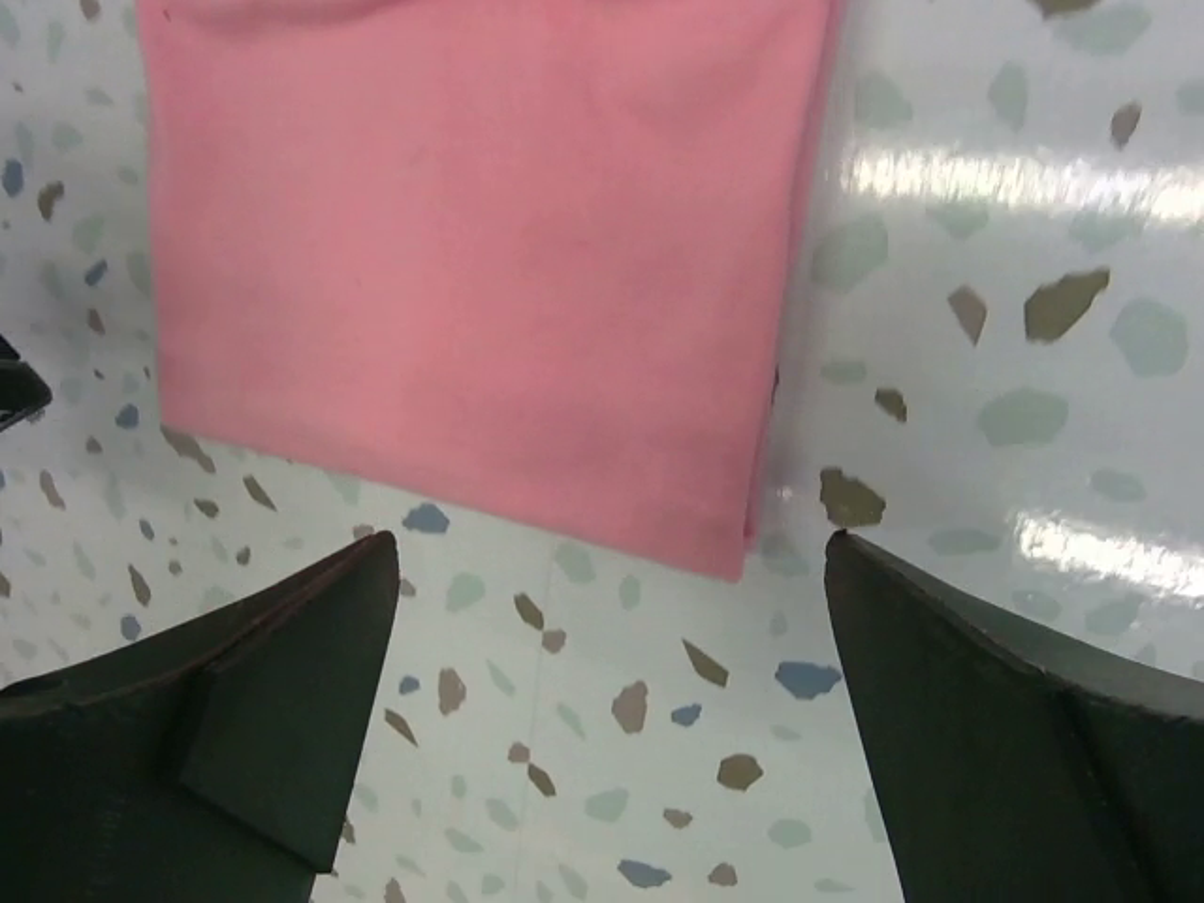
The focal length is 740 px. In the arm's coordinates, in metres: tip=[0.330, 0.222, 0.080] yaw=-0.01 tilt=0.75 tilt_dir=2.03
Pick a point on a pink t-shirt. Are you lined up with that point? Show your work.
Pink t-shirt: pixel (490, 245)
Spot straight below the gripper: (707, 477)
Error right in the picture ≈ -0.069 m
Error up in the picture ≈ 0.064 m
Picture right, in the arm's axes = (cos(yaw), sin(yaw)) = (cos(-0.01), sin(-0.01)) = (1.000, -0.010)
Picture up, in the arm's axes = (-sin(yaw), cos(yaw)) = (0.010, 1.000)
Move = error right × picture right + error up × picture up = -0.069 × (1.000, -0.010) + 0.064 × (0.010, 1.000) = (-0.068, 0.065) m
Target = tip + move = (0.330, 0.222) + (-0.068, 0.065) = (0.262, 0.287) m
Distance to move = √((-0.068)² + 0.065²) = 0.094 m
Lined up (within 0.02 m)? 0.094 ≥ 0.02, so no
